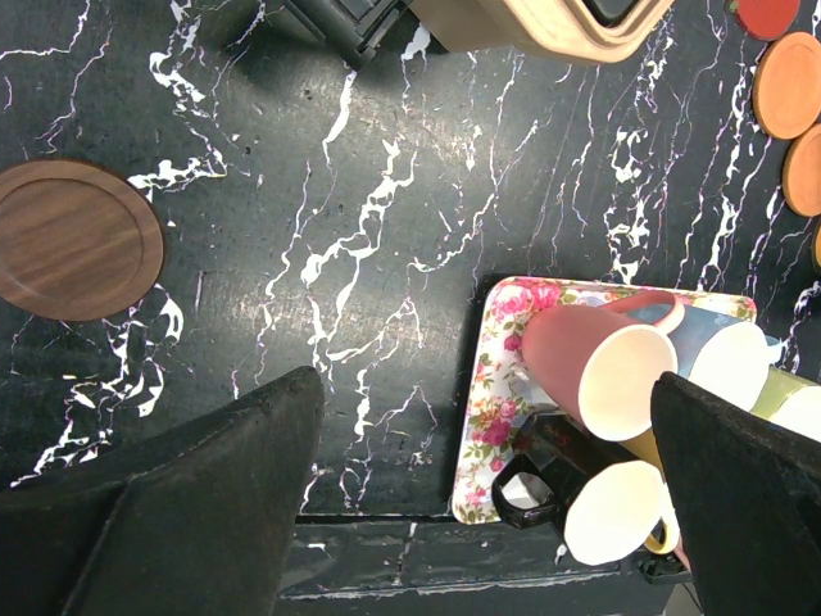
> How far the fingers are from the floral tray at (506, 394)?
Roughly 31.2 centimeters.
> Please report the distance between the fingertips and the brown coaster at (63, 238).
28.3 centimeters, roughly.
